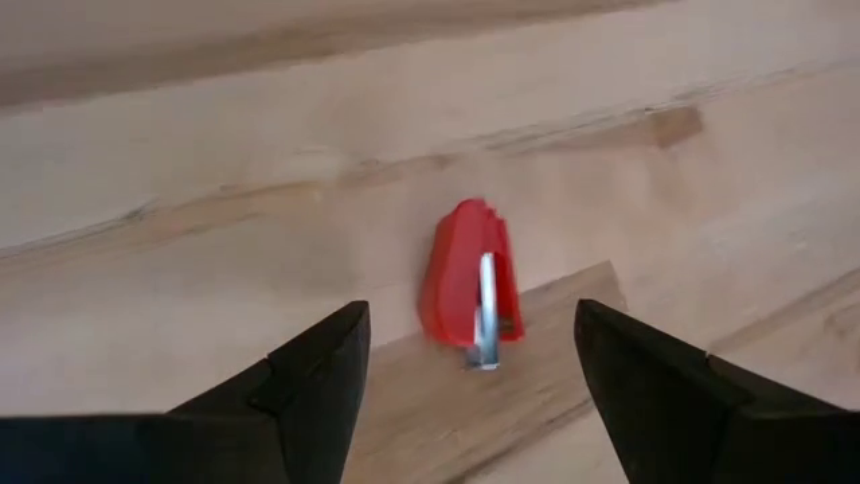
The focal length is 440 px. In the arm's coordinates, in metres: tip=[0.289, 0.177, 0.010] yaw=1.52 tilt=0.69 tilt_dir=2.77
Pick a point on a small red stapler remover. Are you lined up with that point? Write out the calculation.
Small red stapler remover: pixel (468, 285)
Spot straight below the gripper: (473, 321)
Gap right in the image ≈ -0.002 m
Gap up in the image ≈ 0.010 m
Image right, in the arm's axes = (cos(yaw), sin(yaw)) = (cos(1.52), sin(1.52)) = (0.051, 0.999)
Image up, in the arm's axes = (-sin(yaw), cos(yaw)) = (-0.999, 0.051)
Move = gap right · image right + gap up · image up = -0.002 · (0.051, 0.999) + 0.010 · (-0.999, 0.051) = (-0.010, -0.001) m
Target = tip + move = (0.289, 0.177) + (-0.010, -0.001) = (0.279, 0.176) m
Length of the move = √((-0.010)² + (-0.001)²) = 0.010 m
Lined up (within 0.02 m)? 0.010 < 0.02, so yes
